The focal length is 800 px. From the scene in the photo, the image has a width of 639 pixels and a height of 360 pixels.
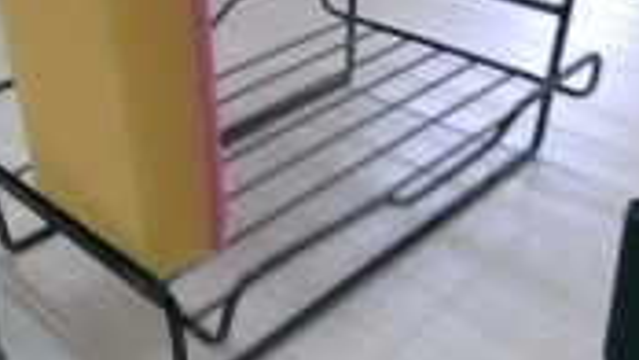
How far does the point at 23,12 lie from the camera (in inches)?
8.21

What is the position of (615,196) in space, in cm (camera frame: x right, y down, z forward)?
(11.3, 0.7, 32.3)

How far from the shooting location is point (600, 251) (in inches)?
11.61

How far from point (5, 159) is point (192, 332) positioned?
149mm

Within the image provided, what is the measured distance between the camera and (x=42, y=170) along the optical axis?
245mm

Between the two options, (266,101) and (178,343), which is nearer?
(178,343)

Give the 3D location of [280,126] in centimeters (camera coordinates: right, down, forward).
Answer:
(-1.9, -2.4, 36.6)

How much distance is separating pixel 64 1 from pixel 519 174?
209 millimetres

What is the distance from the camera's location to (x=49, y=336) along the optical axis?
0.256 meters

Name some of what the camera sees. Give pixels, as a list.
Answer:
- black wire rack [372, 145]

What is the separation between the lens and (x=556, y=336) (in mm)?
260

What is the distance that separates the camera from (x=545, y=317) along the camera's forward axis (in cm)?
26.7

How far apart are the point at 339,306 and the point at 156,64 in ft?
0.380

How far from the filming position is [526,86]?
0.399 m

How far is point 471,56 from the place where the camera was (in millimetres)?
389

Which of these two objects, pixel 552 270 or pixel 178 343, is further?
pixel 552 270

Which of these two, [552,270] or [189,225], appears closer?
[189,225]

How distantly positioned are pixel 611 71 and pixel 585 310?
0.595ft
